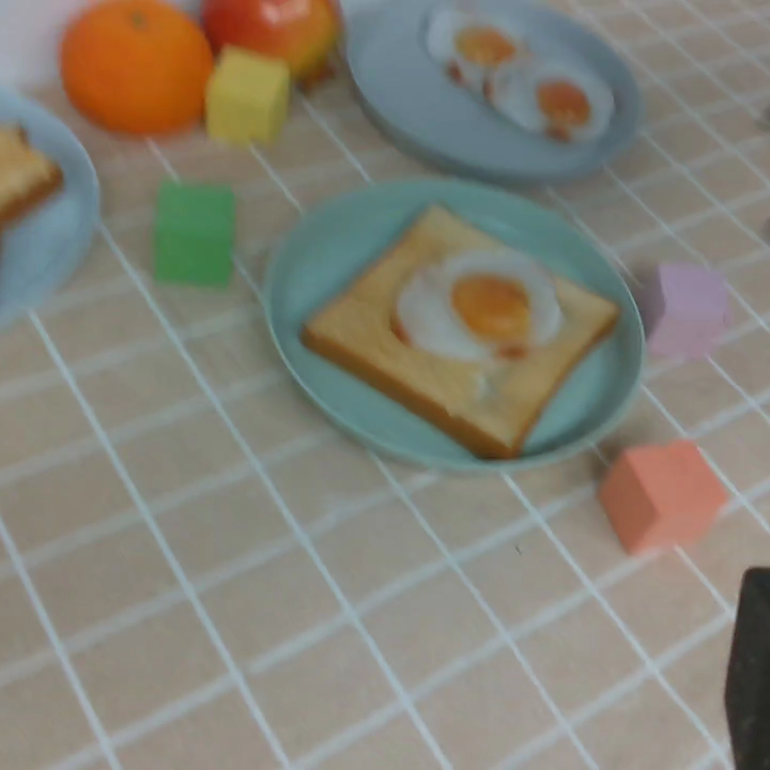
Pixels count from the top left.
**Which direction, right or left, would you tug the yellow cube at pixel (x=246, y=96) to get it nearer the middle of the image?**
right

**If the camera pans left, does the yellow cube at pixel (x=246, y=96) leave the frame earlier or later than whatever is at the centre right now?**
later

